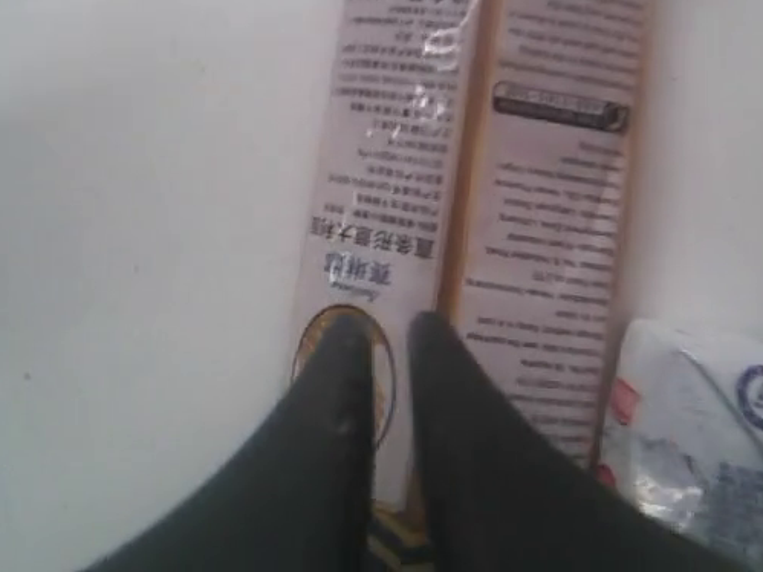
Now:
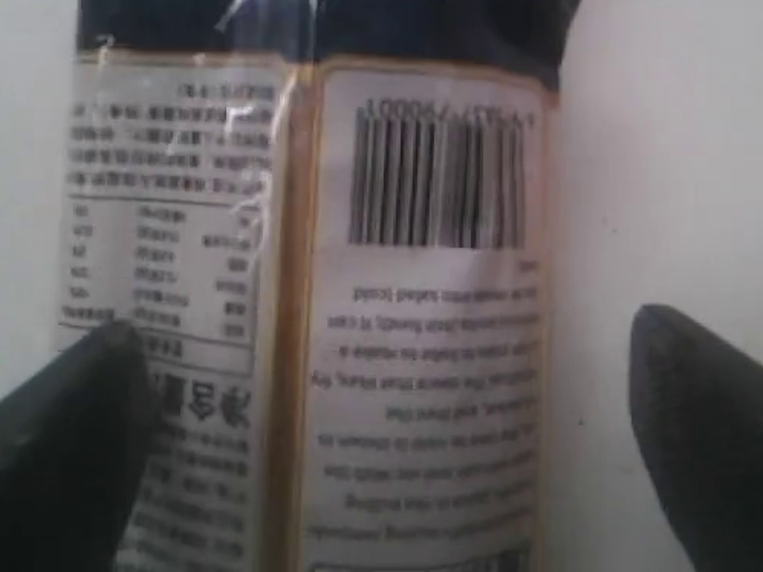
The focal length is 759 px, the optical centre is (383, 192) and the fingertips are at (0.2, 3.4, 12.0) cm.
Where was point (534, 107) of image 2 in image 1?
out of view
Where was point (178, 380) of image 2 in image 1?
out of view
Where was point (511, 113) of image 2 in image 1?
out of view
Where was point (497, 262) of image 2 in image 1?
out of view
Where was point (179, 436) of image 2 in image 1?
[420, 12]
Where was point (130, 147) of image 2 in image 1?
out of view
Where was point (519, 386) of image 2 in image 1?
[627, 9]
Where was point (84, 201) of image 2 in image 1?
out of view
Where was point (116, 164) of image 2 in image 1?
out of view
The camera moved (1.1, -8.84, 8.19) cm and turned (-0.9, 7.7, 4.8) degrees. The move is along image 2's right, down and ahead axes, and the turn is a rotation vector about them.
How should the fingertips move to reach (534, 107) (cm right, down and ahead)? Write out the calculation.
Same point in image 1: out of view, so can't triangulate
Depth by eye ≈ 13.1 cm
Right of the camera = (x - centre x) · depth / focal length = (534 - 383) · 13.1 / 759 = 2.6 cm
Down from the camera = (y - centre y) · depth / focal length = (107 - 192) · 13.1 / 759 = -1.5 cm
From the fingertips = (right, down, depth) - fingertips = (2.6, -1.5, 13.1) - (0.2, 3.4, 12.0) = (2.4, -4.9, 1.1) cm
Would the fingertips close on that exact spot? no
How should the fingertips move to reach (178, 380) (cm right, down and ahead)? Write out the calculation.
Same point in image 1: out of view, so can't triangulate
Depth by eye ≈ 11.9 cm
Right of the camera = (x - centre x) · depth / focal length = (178 - 383) · 11.9 / 759 = -3.2 cm
Down from the camera = (y - centre y) · depth / focal length = (380 - 192) · 11.9 / 759 = 2.9 cm
From the fingertips = (right, down, depth) - fingertips = (-3.2, 2.9, 11.9) - (0.2, 3.4, 12.0) = (-3.4, -0.5, -0.1) cm
Would the fingertips close on that exact spot? maybe
